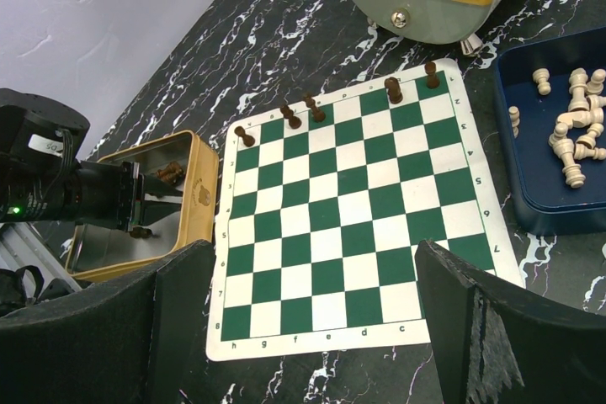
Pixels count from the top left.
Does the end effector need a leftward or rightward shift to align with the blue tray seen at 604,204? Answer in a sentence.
To center on the blue tray seen at 604,204, the arm must translate right.
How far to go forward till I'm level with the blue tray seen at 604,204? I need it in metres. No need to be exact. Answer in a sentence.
The remaining forward travel before the fingers are even with the blue tray seen at 604,204 is 0.10 m.
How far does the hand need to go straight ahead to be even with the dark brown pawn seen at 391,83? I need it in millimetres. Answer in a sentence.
The dark brown pawn seen at 391,83 lies ahead of the gripper tips, along the gripper axis, by 306 mm.
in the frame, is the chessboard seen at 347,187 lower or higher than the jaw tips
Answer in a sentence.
The chessboard seen at 347,187 is higher in the frame.
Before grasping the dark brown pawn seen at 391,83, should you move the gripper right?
Yes
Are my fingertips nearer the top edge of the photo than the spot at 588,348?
Yes.
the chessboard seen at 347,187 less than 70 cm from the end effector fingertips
Yes
